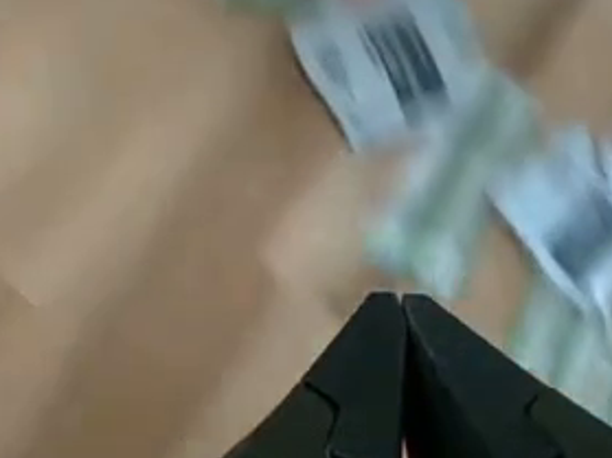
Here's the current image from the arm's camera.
measured depth of the point at (459, 38): 25 cm
the point at (310, 44)-the point at (88, 388) closer to camera: the point at (88, 388)
Euclidean the point at (310, 44)–the point at (222, 119): 4 cm
closest to lens, the point at (165, 430) or the point at (200, 31): the point at (165, 430)
